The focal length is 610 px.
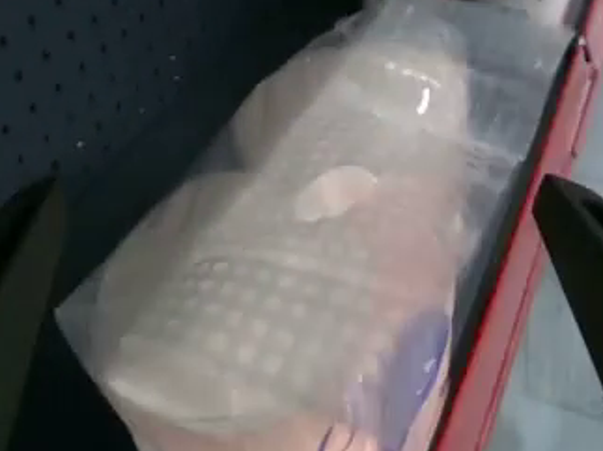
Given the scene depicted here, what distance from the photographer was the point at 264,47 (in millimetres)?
570

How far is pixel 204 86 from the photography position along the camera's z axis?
0.525m

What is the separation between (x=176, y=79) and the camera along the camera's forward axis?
50.7 cm

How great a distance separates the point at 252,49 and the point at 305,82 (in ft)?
1.296

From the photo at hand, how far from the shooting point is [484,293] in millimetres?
371

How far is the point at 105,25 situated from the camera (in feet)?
1.400

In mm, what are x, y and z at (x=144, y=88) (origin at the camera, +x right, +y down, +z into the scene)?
(-124, -108, 477)

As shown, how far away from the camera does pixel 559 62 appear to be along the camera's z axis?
521 millimetres

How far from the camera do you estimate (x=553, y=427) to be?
1323mm

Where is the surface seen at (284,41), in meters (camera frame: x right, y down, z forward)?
(-0.016, -0.172, 0.574)

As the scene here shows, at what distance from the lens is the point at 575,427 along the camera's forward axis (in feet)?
4.358

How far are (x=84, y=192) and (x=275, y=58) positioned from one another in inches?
8.76

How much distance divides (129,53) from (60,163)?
0.333 feet

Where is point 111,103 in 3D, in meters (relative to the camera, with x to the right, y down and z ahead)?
(-0.142, -0.091, 0.448)

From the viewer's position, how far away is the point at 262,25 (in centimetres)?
60.0
